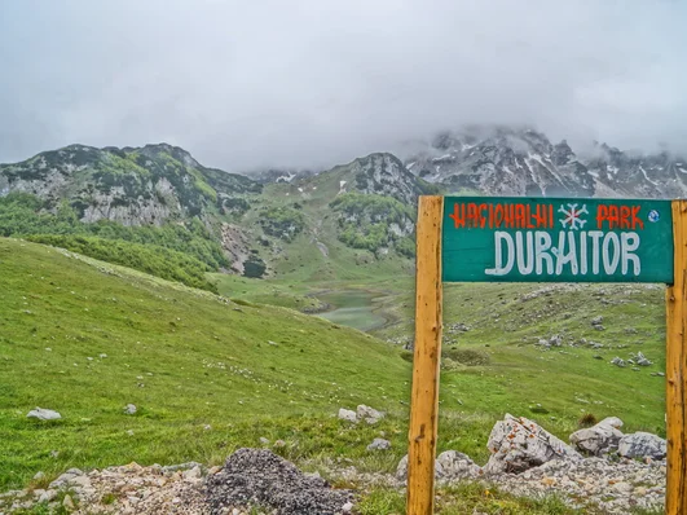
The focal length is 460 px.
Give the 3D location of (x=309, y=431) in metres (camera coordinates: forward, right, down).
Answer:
(16.72, -1.23, 6.39)

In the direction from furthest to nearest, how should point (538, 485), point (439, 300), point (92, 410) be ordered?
point (92, 410)
point (538, 485)
point (439, 300)

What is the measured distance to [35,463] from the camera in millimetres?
12747

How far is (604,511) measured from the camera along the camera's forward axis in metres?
9.54

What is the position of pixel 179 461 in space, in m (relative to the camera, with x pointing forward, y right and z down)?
(13.01, -4.68, 5.81)

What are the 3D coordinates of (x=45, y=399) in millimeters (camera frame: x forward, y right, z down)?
(20339, -13232, 6309)

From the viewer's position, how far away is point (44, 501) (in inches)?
382

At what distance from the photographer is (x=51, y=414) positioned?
59.7 feet

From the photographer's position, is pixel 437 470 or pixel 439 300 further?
pixel 437 470

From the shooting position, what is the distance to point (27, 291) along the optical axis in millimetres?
37553

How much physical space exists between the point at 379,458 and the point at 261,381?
66.4 feet

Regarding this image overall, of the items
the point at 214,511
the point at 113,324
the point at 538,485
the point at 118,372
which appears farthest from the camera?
the point at 113,324

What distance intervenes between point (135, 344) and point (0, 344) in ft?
28.4

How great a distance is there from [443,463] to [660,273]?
8.50 meters

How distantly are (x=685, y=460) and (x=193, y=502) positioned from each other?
9025 mm

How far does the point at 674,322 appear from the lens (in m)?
7.34

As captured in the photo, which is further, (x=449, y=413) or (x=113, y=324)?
(x=113, y=324)

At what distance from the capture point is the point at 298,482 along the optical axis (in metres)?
10.3

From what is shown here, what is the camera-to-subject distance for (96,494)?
396 inches

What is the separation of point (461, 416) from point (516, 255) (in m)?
17.4

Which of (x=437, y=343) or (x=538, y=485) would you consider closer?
(x=437, y=343)

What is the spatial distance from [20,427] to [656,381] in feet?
234

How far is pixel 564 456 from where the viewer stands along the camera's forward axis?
43.8ft
